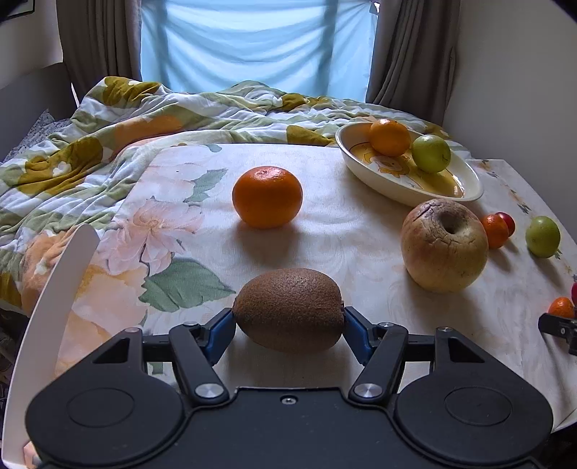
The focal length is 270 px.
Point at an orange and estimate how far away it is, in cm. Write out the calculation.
Pixel: (267, 194)
Edge pixels: (232, 203), (302, 190)
Apparent span = √((302 − 232)² + (203 − 190)²) = 71 px
Actual span ≈ 5.7 cm
Depth = focal length × actual span / apparent span = 270 × 5.7 / 71 = 21.7 cm
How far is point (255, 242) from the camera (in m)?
0.214
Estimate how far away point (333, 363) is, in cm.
15.0
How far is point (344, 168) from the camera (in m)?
0.310
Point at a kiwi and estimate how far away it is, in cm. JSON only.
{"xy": [289, 310], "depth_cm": 12.3}
